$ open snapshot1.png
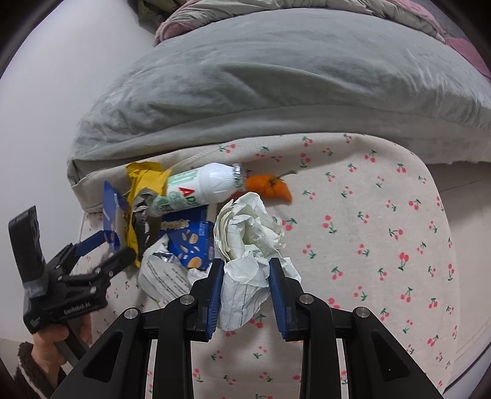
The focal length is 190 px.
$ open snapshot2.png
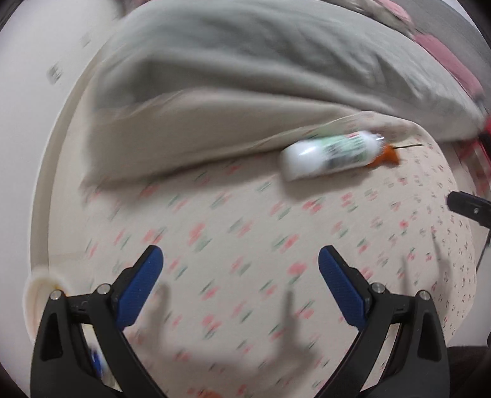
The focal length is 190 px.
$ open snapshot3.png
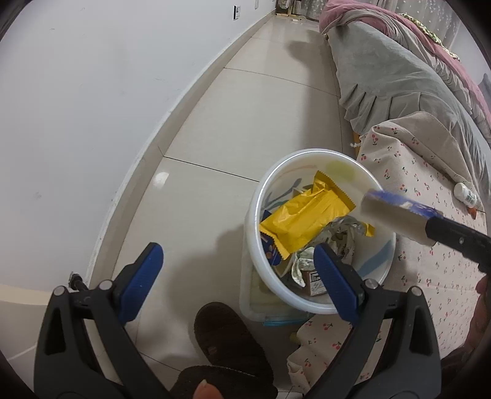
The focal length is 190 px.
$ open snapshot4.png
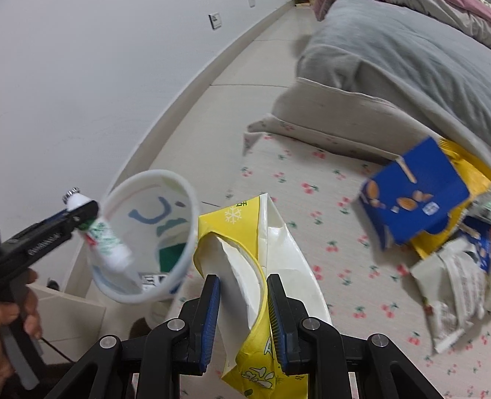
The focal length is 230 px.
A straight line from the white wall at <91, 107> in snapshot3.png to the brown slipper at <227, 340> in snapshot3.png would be 0.533 metres long.
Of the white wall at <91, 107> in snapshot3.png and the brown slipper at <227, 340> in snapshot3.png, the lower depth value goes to the white wall.
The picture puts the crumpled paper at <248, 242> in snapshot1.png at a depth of 0.123 metres.
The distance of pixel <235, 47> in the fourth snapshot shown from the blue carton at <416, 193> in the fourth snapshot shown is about 1.253 metres.
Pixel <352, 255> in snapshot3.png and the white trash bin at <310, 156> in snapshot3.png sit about 0.156 metres from each other.
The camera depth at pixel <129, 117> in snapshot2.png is 0.112 metres.
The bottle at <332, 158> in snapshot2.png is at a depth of 0.157 metres.
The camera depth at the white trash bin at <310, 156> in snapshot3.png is 0.210 metres.
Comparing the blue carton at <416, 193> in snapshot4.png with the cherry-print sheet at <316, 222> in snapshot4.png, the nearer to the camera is the blue carton.
